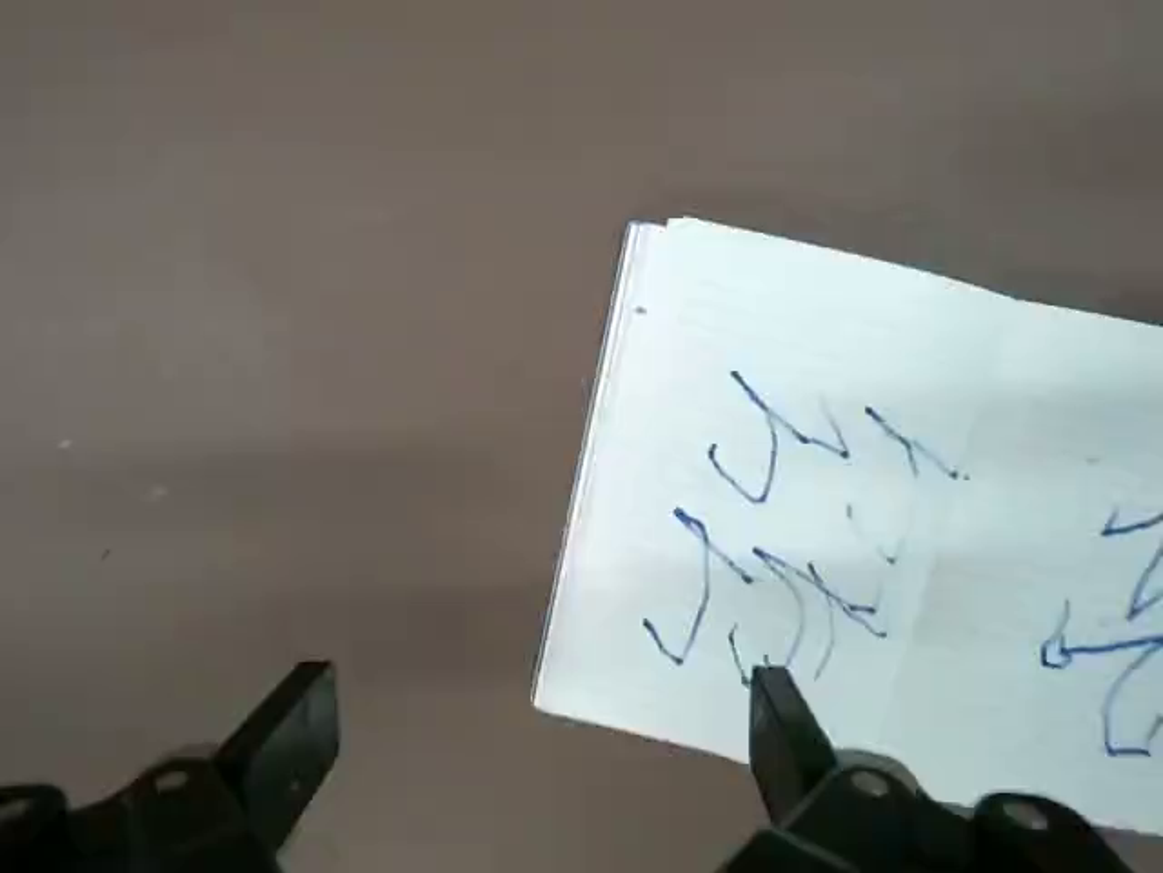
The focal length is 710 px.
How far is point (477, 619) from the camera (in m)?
0.309
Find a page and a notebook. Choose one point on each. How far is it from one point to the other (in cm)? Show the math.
Page: at (793, 391), depth ~ 28.1 cm
Notebook: at (874, 477), depth ~ 28.3 cm
Difference across the image ~ 4.8 cm
Depth difference = 28.3 - 28.1 = 0.2 cm
Total distance = sqrt(difference across the image**2 + depth difference**2) = sqrt(4.8**2 + 0.2**2) = 4.8 cm
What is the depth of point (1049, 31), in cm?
26.4
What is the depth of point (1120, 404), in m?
0.274
